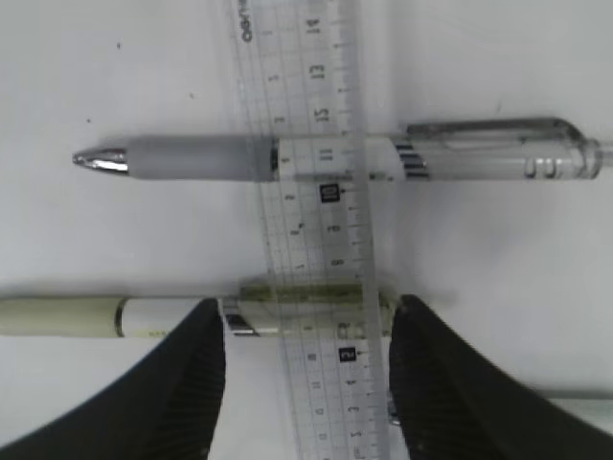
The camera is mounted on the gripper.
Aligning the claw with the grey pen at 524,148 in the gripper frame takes 5.7 centimetres right and 3.8 centimetres up.
